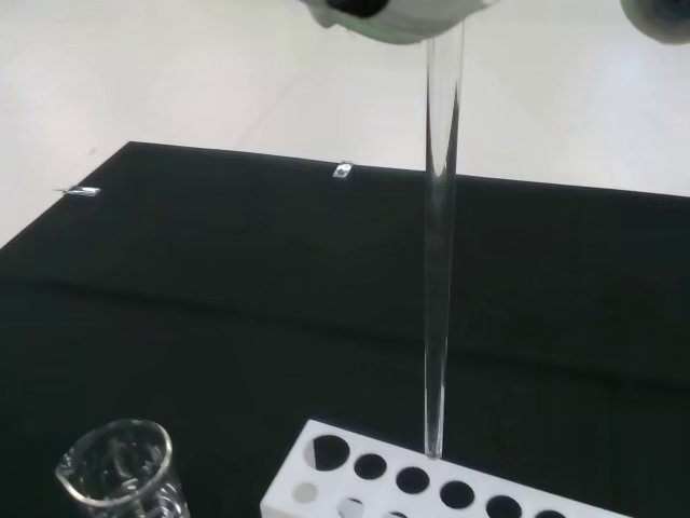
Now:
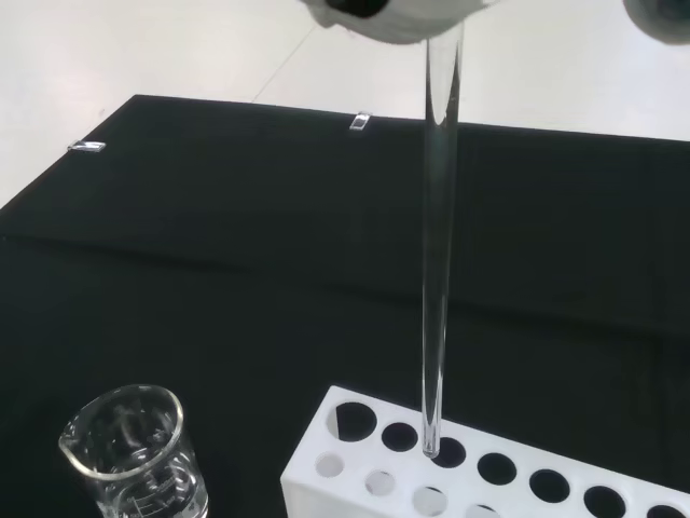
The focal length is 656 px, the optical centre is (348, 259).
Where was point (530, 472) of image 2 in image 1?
[487, 497]
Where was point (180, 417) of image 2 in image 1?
[169, 449]
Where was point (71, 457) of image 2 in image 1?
[67, 485]
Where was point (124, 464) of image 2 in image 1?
[115, 494]
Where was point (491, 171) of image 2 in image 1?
[463, 217]
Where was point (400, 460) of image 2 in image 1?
[370, 487]
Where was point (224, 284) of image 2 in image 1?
[211, 324]
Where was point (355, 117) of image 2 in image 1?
[337, 166]
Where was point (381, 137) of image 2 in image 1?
[363, 185]
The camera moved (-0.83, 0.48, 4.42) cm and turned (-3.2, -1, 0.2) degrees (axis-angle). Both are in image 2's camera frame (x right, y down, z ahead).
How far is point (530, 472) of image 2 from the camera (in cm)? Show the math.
Match in image 1: (487, 497)
Lens distortion: small
Corrected for the turn = (487, 497) rotated by (3.2, 1, -0.2) degrees = (497, 457)
Parallax in x = 497 - 530 = -33 px
Pixels from centre = 497 - 348 = 149 px
Depth = (focal length * move right - pixels from centre * move ahead) / parallax = (656 * (-0.83) - 149 * 4.42) / (-33) = (-544.48 - 658.58) / (-33) = -1203.06 / (-33) = 36.5 cm
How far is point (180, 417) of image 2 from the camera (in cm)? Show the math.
Match in image 1: (169, 449)
Lens distortion: small
Corrected for the turn = (169, 449) rotated by (3.2, 1, -0.2) degrees = (184, 410)
Parallax in y = 410 - 417 = -7 px, too small to triangulate
Depth ≈ 39.6 cm
